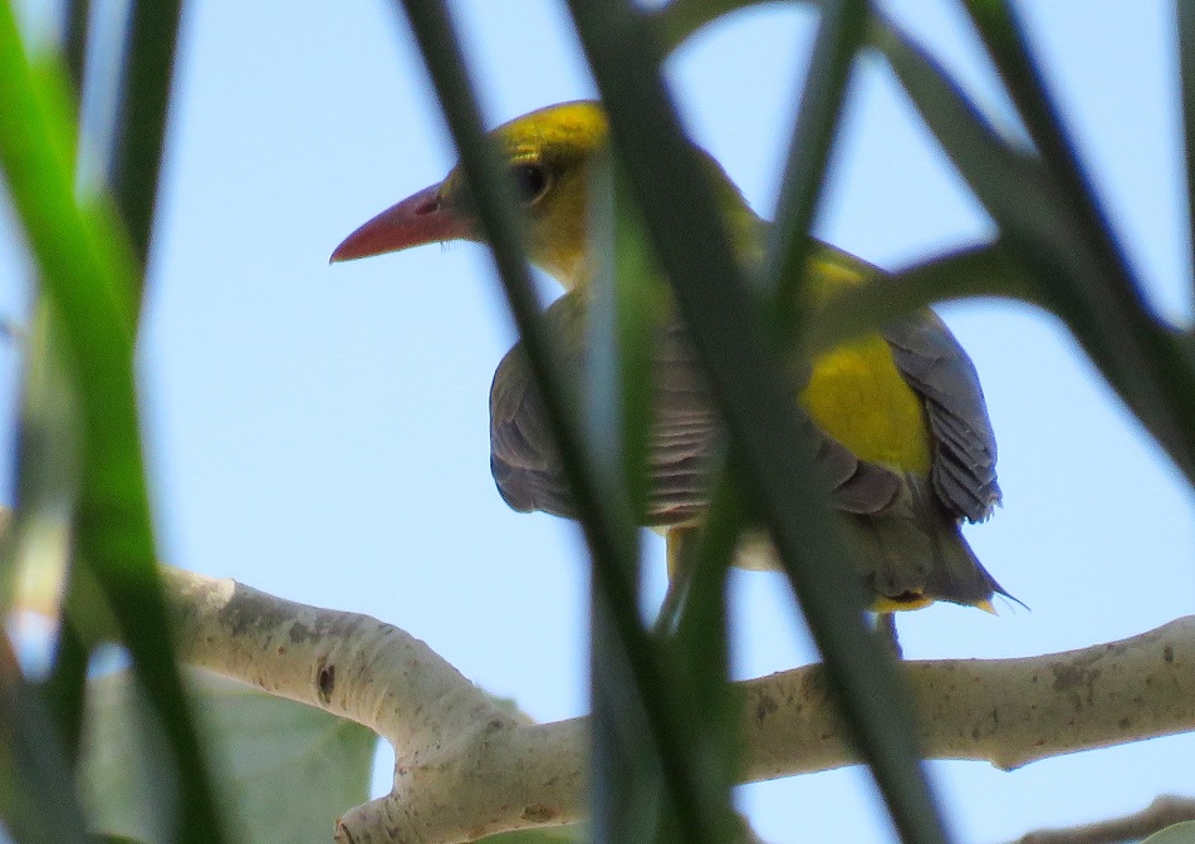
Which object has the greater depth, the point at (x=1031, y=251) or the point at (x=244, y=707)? The point at (x=244, y=707)
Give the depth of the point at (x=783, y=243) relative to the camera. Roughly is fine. About 10 inches
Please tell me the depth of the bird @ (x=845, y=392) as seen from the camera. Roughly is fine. About 19 inches
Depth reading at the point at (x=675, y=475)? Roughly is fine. About 18 inches
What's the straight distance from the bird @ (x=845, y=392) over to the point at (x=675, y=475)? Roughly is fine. About 2 inches
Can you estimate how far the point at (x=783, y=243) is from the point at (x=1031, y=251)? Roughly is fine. About 1 inch
